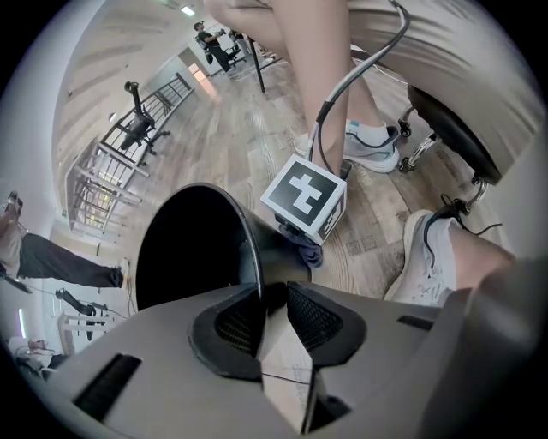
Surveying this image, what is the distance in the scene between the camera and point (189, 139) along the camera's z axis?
872 mm

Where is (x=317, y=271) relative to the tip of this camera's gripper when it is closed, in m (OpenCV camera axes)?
(0.091, 0.068, 0.173)

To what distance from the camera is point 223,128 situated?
683mm

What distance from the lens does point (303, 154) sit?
0.390m

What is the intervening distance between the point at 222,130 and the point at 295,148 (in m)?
0.569

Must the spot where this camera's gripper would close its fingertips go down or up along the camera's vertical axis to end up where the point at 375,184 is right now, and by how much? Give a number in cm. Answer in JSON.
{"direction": "up", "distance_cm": 14.7}

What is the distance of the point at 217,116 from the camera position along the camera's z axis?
820mm

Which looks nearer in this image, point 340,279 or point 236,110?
point 340,279

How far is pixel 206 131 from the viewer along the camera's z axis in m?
0.778

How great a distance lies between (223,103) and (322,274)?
1.506m

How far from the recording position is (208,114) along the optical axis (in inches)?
37.15

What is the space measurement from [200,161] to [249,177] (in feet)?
1.371

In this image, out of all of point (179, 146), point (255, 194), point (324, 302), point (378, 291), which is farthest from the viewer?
point (179, 146)

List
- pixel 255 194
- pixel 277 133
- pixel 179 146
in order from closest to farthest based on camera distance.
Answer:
pixel 255 194
pixel 277 133
pixel 179 146

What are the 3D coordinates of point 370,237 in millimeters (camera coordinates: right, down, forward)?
(222, 42, 260)

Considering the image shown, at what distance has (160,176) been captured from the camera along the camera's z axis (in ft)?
2.888

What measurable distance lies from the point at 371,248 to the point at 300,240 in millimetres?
169

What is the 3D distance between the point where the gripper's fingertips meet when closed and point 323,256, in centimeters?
21.1

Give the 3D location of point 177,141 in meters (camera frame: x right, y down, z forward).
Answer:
(-1.003, -0.816, 1.026)

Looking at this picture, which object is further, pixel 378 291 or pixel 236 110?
pixel 236 110

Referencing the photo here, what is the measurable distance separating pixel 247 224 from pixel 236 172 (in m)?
0.446

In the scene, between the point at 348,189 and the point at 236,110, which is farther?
the point at 236,110

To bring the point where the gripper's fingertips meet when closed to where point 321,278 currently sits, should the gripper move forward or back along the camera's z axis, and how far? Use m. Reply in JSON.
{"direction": "forward", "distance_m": 0.165}

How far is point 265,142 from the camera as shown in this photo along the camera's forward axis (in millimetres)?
486

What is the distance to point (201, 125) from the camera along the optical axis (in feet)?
2.911

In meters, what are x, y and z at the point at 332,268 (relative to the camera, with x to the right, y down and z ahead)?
(0.133, 0.113, 0.273)

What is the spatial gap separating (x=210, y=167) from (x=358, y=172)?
624 mm
